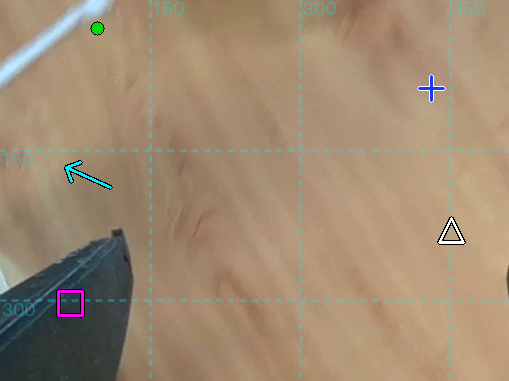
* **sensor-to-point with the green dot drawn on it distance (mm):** 587
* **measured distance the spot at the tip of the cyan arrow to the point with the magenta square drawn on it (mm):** 452
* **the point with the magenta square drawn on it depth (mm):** 119
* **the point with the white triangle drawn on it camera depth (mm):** 576
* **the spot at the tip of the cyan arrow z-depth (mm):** 558
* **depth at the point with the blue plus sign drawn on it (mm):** 604
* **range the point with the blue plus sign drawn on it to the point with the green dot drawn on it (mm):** 253
